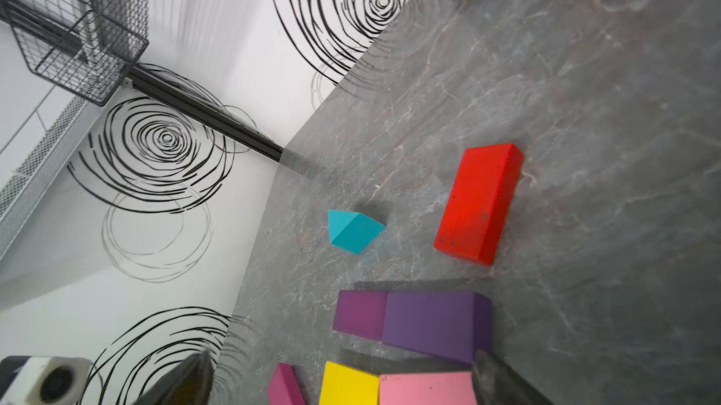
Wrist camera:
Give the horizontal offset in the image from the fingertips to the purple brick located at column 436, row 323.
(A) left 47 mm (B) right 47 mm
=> (B) right 47 mm
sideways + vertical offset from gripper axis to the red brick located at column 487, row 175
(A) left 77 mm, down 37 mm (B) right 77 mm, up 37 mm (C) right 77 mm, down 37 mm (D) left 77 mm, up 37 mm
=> (B) right 77 mm, up 37 mm
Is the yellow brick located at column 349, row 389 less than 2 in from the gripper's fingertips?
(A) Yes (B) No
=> (B) No
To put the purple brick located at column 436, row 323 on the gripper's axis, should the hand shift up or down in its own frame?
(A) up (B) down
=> (B) down
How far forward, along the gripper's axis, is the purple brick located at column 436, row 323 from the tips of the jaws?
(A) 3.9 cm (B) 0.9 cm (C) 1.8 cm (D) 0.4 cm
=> (A) 3.9 cm
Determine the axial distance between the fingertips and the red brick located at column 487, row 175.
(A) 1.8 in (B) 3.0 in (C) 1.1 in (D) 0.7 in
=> (B) 3.0 in
